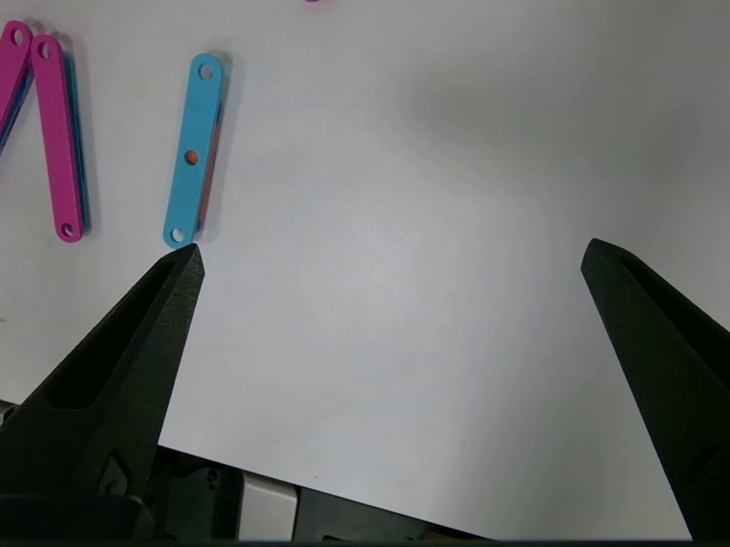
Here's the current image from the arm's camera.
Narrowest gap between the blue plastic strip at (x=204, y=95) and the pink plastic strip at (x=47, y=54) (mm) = 63
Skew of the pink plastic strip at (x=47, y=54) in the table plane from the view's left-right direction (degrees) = 89
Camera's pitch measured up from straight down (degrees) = 18
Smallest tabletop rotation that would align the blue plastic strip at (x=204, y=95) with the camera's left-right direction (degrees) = 74
